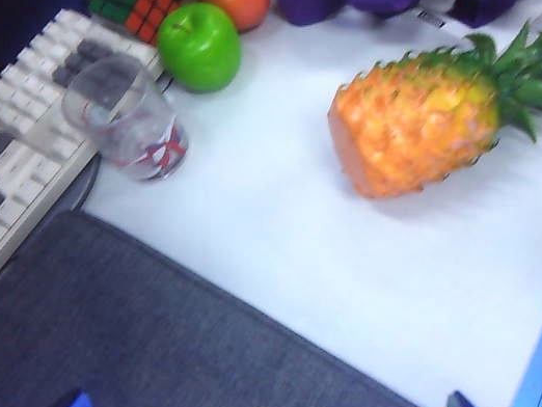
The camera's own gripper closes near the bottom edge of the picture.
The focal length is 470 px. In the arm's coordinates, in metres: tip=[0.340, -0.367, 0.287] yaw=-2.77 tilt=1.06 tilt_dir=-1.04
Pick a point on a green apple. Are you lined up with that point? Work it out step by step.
Green apple: at (196, 37)
Going straight down, the gripper lands: below the image
Error right in the image: about -0.152 m
Error up in the image: about 0.343 m
Image right, in the arm's axes = (cos(yaw), sin(yaw)) = (cos(-2.77), sin(-2.77)) = (-0.932, -0.363)
Image up, in the arm's axes = (-sin(yaw), cos(yaw)) = (0.363, -0.932)
Move = error right * image right + error up * image up = -0.152 * (-0.932, -0.363) + 0.343 * (0.363, -0.932) = (0.266, -0.265) m
Target = tip + move = (0.340, -0.367) + (0.266, -0.265) = (0.606, -0.632) m
Length of the move = sqrt(0.266^2 + (-0.265)^2) = 0.375 m
Lined up (within 0.02 m)? 0.375 >= 0.02, so no
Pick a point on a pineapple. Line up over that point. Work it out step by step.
Pineapple: at (418, 118)
Going straight down, the gripper lands: below the image
Error right in the image: about 0.039 m
Error up in the image: about 0.200 m
Image right, in the arm's axes = (cos(yaw), sin(yaw)) = (cos(-2.77), sin(-2.77)) = (-0.932, -0.363)
Image up, in the arm's axes = (-sin(yaw), cos(yaw)) = (0.363, -0.932)
Move = error right * image right + error up * image up = 0.039 * (-0.932, -0.363) + 0.200 * (0.363, -0.932) = (0.036, -0.201) m
Target = tip + move = (0.340, -0.367) + (0.036, -0.201) = (0.376, -0.568) m
Length of the move = sqrt(0.036^2 + (-0.201)^2) = 0.204 m
Lined up to begin with (within 0.02 m)? 0.204 >= 0.02, so no
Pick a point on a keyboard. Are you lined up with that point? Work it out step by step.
Keyboard: at (28, 154)
Going straight down, the gripper lands: below the image
Error right in the image: about -0.311 m
Error up in the image: about 0.245 m
Image right, in the arm's axes = (cos(yaw), sin(yaw)) = (cos(-2.77), sin(-2.77)) = (-0.932, -0.363)
Image up, in the arm's axes = (-sin(yaw), cos(yaw)) = (0.363, -0.932)
Move = error right * image right + error up * image up = -0.311 * (-0.932, -0.363) + 0.245 * (0.363, -0.932) = (0.379, -0.115) m
Target = tip + move = (0.340, -0.367) + (0.379, -0.115) = (0.719, -0.482) m
Length of the move = sqrt(0.379^2 + (-0.115)^2) = 0.396 m
Lined up (within 0.02 m)? 0.396 >= 0.02, so no
